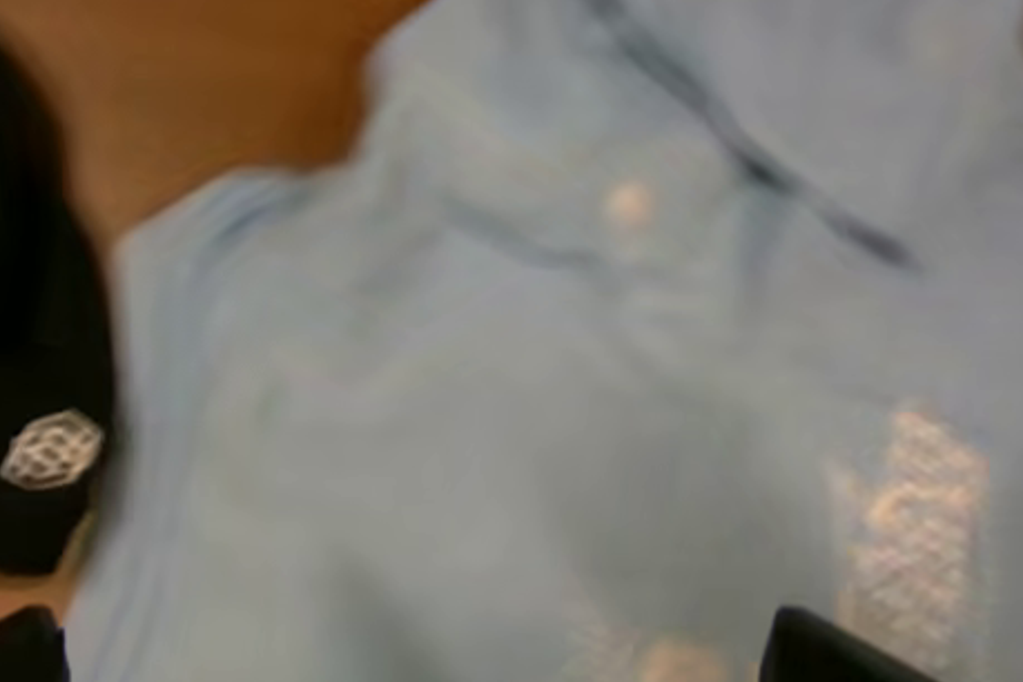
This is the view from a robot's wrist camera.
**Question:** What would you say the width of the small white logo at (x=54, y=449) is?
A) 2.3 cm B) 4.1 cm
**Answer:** A

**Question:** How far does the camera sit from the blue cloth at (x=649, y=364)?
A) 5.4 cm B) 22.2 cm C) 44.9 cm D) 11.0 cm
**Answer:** B

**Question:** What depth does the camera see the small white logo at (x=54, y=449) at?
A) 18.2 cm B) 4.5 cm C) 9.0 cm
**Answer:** A

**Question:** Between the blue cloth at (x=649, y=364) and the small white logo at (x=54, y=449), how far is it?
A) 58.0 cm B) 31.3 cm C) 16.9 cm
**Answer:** C

